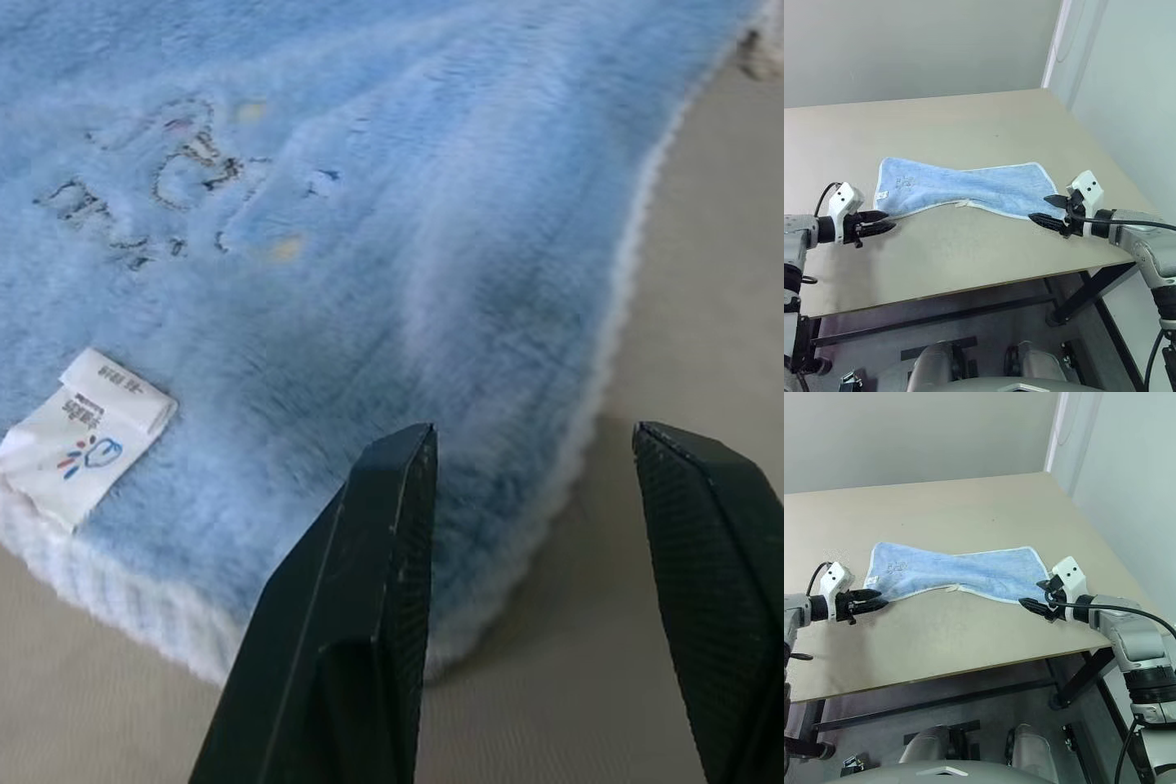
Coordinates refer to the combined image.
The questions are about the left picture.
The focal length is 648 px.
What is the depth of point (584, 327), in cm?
12.4
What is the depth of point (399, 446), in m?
0.09
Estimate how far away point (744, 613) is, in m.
0.06
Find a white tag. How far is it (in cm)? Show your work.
Pixel: (84, 435)
Endpoints: (27, 495), (136, 376)
Size in pixels = sqrt((136 - 27)**2 + (495 - 376)**2) = 161 px
Physical size ~ 2.6 cm
Distance from the camera = focal length * physical size / size in pixels = 648 * 2.6 / 161 = 10.5 cm
